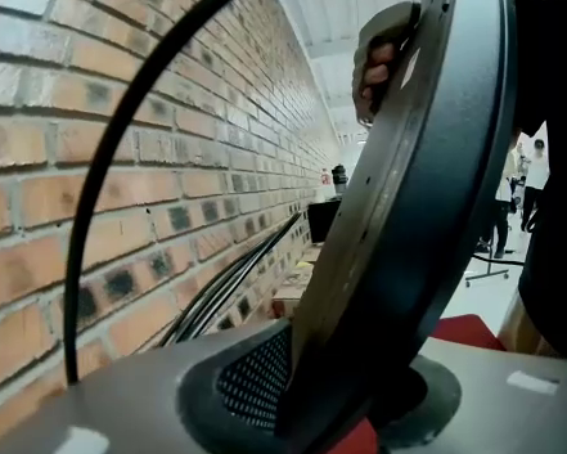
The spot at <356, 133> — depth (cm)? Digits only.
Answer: 463.5
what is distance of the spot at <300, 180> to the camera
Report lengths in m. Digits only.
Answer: 1.058
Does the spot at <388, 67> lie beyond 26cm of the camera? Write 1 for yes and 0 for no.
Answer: 0
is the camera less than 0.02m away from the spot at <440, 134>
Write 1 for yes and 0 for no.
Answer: 0
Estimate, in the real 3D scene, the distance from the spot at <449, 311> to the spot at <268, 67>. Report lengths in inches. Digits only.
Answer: 85.1
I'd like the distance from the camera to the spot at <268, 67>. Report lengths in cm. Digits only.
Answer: 71.8
